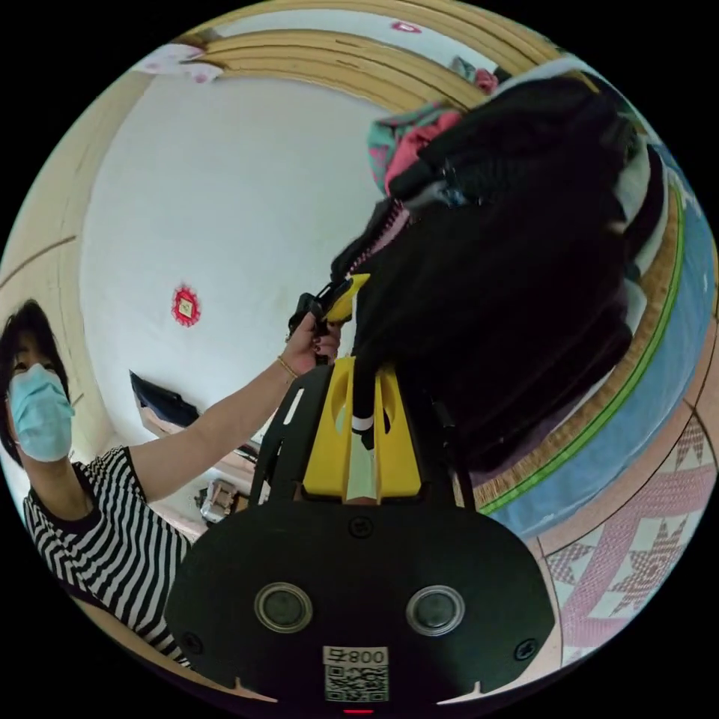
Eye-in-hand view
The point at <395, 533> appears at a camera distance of four centimetres.
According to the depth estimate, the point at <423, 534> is four centimetres from the camera.
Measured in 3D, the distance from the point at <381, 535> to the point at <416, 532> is one centimetre.
